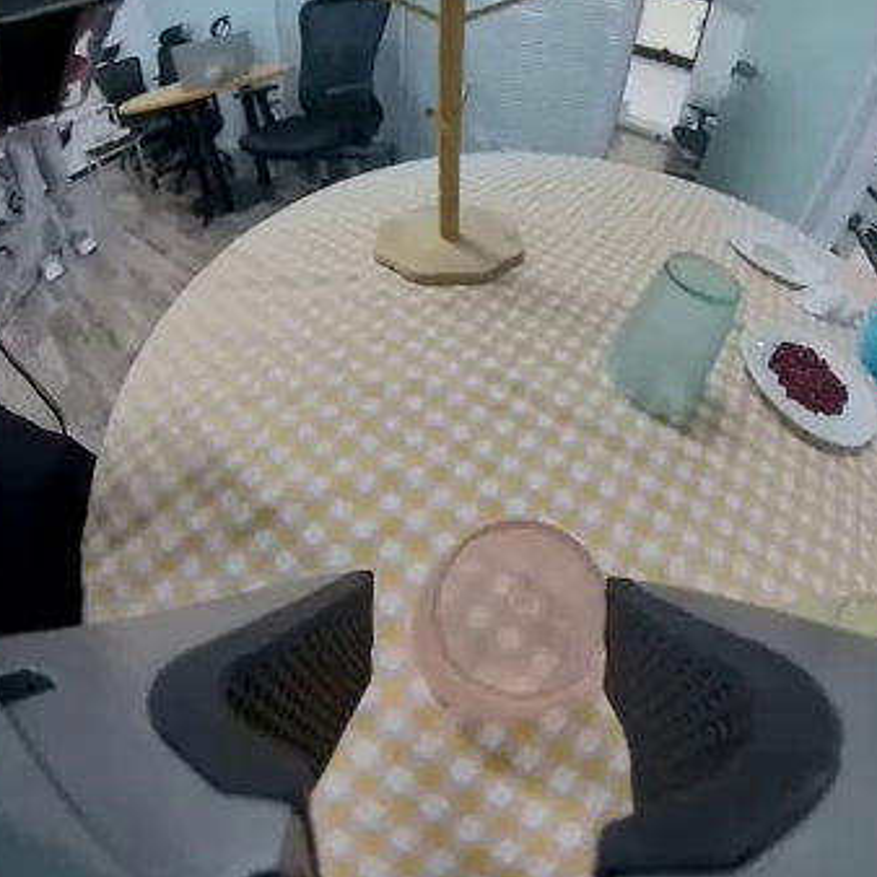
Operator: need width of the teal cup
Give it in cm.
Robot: About 6.9 cm.
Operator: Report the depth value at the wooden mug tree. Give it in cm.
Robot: About 25.6 cm.
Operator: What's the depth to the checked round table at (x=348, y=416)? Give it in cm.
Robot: About 25.0 cm.
